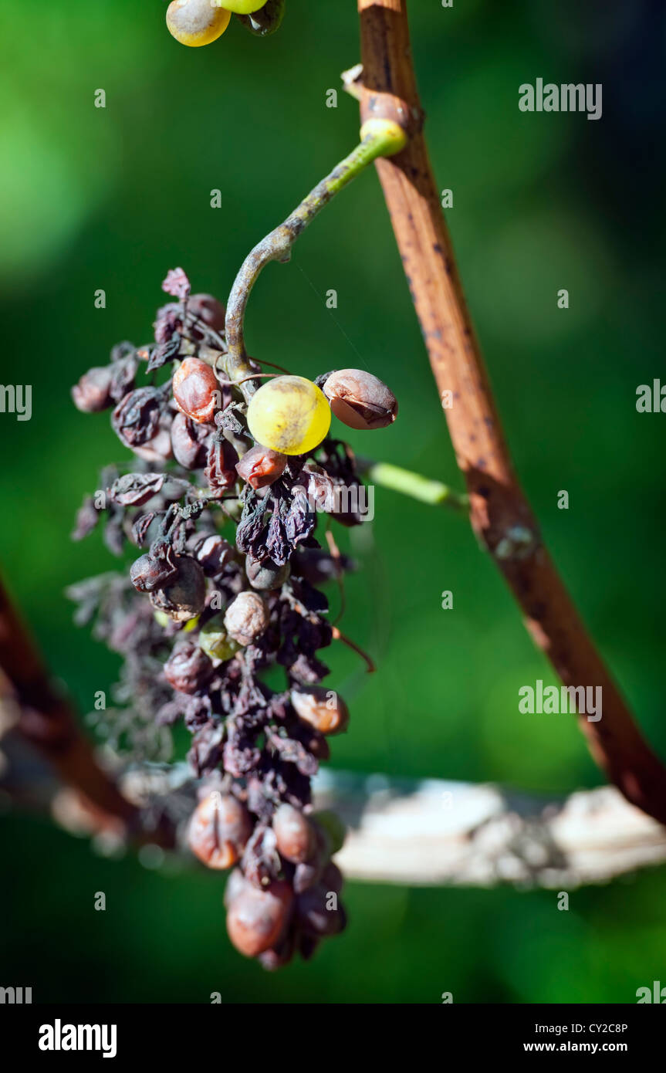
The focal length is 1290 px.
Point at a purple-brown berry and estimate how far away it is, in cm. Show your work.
Pixel: (197, 390)
Opposite edges: (187, 357), (204, 421)
Size in pixels = sqrt((204 - 187)^2 + (421 - 357)^2) = 66 px
Actual size ≈ 1.0 cm
Distance from the camera = focal length * actual size / size in pixels = 1290 * 1.0 / 66 = 19.5 cm
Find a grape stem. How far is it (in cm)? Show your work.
Pixel: (284, 251)
Opposite edges: (218, 363), (374, 131)
Size in pixels = sqrt((374 - 218)^2 + (363 - 131)^2) = 280 px
Actual size ≈ 4.3 cm
Distance from the camera = focal length * actual size / size in pixels = 1290 * 4.3 / 280 = 19.8 cm
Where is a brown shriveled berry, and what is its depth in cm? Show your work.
Pixel: (219, 830)
Opposite edges: (214, 867), (224, 794)
Size in pixels = sqrt((224 - 214)^2 + (867 - 794)^2) = 74 px
Actual size ≈ 1.4 cm
Distance from the camera = focal length * actual size / size in pixels = 1290 * 1.4 / 74 = 24.4 cm
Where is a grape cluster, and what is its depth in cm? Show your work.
Pixel: (233, 602)
Opposite edges: (179, 269), (275, 967)
Size in pixels = sqrt((275 - 179)^2 + (967 - 269)^2) = 705 px
Actual size ≈ 12.1 cm
Distance from the camera = focal length * actual size / size in pixels = 1290 * 12.1 / 705 = 22.1 cm
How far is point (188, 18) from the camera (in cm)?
20.5
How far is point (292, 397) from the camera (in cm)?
18.5
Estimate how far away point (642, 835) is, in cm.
31.1
